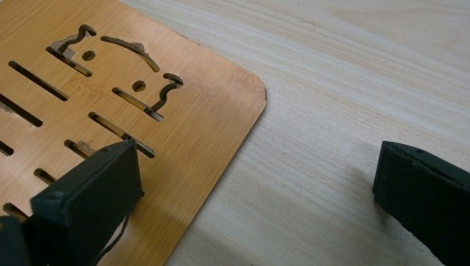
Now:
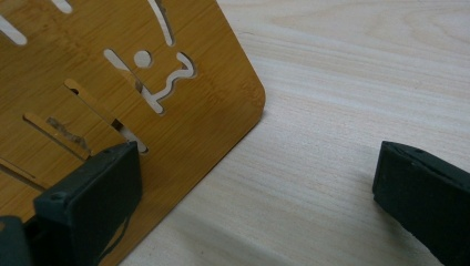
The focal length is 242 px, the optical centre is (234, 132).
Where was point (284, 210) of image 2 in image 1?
[345, 231]
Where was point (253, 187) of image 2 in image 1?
[310, 200]
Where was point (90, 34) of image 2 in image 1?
moved
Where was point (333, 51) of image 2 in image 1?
[404, 61]
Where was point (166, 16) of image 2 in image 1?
moved
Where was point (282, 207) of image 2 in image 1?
[342, 228]
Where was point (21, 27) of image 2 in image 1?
moved
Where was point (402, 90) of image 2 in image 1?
out of view
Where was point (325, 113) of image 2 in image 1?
[394, 129]
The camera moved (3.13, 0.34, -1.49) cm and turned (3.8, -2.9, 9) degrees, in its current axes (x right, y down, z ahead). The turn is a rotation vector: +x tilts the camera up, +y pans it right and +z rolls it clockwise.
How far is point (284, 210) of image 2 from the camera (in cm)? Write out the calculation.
In image 1: (345, 231)
Lens distortion: small
Corrected for the turn = (345, 231) rotated by (-3.8, 2.9, -9) degrees = (380, 232)
Shift in x = 380 − 284 = 96 px
Pixels from centre = 380 − 234 = 146 px
Depth = (focal length × move right − pixels from centre × move ahead) ÷ shift = (242 × 3.13 − 146 × (-1.49)) ÷ 96 = (757.46 − (-217.54)) ÷ 96 = 975 ÷ 96 = 10.2 cm
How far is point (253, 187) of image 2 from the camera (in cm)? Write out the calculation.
In image 1: (310, 200)
Lens distortion: small
Corrected for the turn = (310, 200) rotated by (-3.8, 2.9, -9) degrees = (337, 205)
Shift in x = 337 − 253 = 84 px
Pixels from centre = 337 − 234 = 103 px
Depth = (focal length × move right − pixels from centre × move ahead) ÷ shift = (242 × 3.13 − 103 × (-1.49)) ÷ 84 = (757.46 − (-153.47)) ÷ 84 = 910.93 ÷ 84 = 10.8 cm
